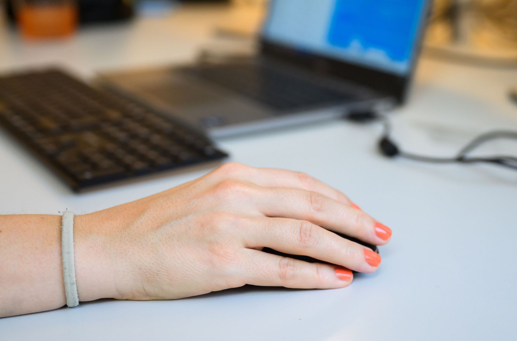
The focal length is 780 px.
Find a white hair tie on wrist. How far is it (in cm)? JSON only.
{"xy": [68, 259], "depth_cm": 47.1}
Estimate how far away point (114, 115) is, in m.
0.686
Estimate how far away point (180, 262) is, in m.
0.475
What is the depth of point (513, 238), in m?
0.529
